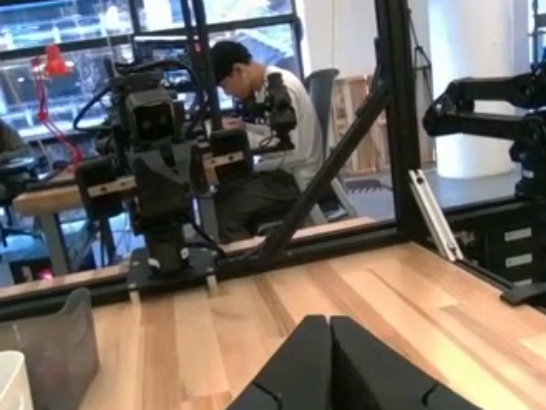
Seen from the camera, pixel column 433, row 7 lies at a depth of 3.82 m.
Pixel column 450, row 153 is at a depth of 4.16 m.
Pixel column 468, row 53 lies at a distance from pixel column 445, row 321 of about 3.61 m.
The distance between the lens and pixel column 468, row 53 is 3.76 m.
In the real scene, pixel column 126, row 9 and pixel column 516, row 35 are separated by 2.75 m, point to point.
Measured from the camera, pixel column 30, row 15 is 3.95 m away.
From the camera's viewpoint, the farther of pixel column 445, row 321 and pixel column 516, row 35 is pixel column 516, row 35.
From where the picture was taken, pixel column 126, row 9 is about 3.97 m away.
